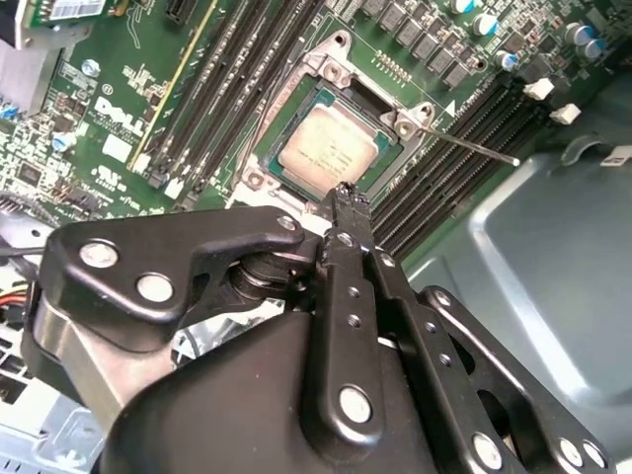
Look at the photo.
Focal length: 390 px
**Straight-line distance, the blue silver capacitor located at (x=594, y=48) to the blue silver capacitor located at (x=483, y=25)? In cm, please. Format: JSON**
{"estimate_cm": 5.4}

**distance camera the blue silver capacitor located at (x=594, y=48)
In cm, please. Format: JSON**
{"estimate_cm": 17.6}

